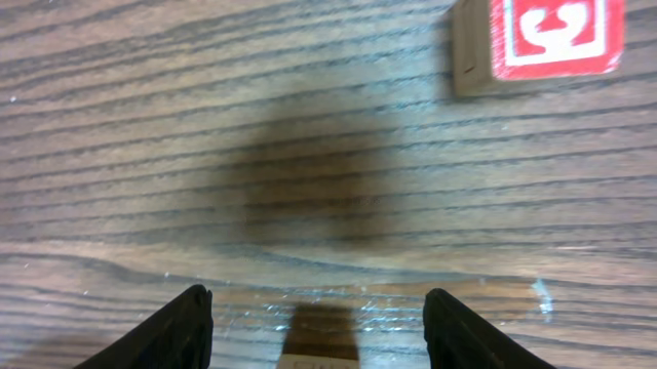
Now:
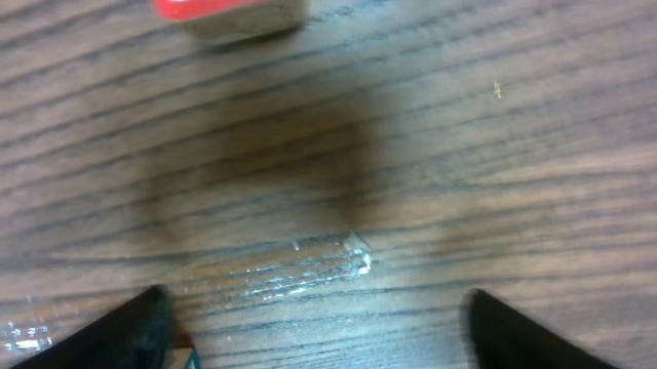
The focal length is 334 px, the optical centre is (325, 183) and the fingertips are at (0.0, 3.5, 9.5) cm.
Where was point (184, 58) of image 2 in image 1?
[429, 102]
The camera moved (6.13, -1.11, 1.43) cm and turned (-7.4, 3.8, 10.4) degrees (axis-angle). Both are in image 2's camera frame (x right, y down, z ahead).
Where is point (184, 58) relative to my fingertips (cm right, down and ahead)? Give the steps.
Match in image 1: (429, 102)
Lens distortion: small
Corrected for the turn = (429, 102) rotated by (7.4, -3.8, -10.4) degrees = (389, 40)
Shift in x = 389 - 184 = 205 px
Pixels from centre = 389 - 325 = 64 px
Depth = (focal length × move right - pixels from centre × move ahead) / shift = (334 × 6.13 - 64 × 1.43) / 205 = (2047.42 - 91.52) / 205 = 1955.9 / 205 = 9.5 cm
Right of the camera = (x - centre x) × depth / focal length = (184 - 325) × 9.5 / 334 = -4.0 cm
Down from the camera = (y - centre y) × depth / focal length = (58 - 183) × 9.5 / 334 = -3.6 cm
From the fingertips = (right, down, depth) - fingertips = (-4.0, -3.6, 9.5) - (0.0, 3.5, 9.5) = (-4.0, -7.1, 0.0) cm
Would the fingertips close on that exact spot? no
